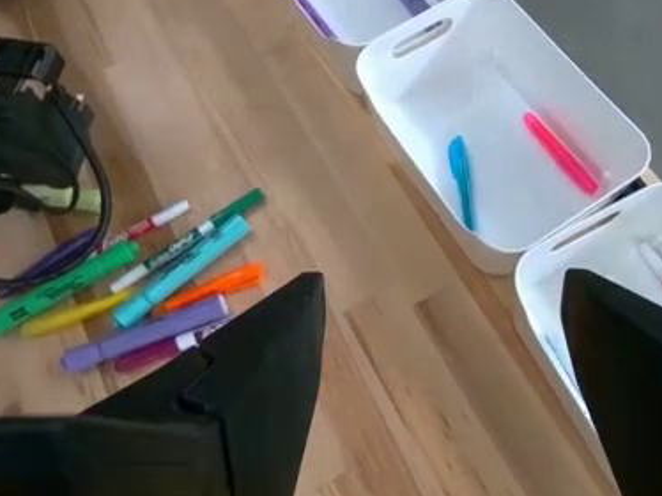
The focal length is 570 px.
### Swiping the teal marker @ 195,259 toward the gripper: right or left, from the camera's view?
right

### Which of the green marker @ 38,300 or the pink marker @ 576,169 has the larger y coordinate if y increases upward in the image?
the pink marker

### If the camera image were flipped horizontally, on which side of the teal marker @ 195,259 would the green marker @ 38,300 appear, left or right?
right

### Which sideways error, left or right from the camera's view, does the green marker @ 38,300 have when the gripper is the reference?
left

### Rotate this picture by 180°. Which side is the purple marker @ 206,312 on relative to the pink marker @ 576,169, left or right?
right

### If you average the pixel positions of the purple marker @ 206,312 and the pink marker @ 576,169, is the result to the left or right of the purple marker @ 206,312?
right

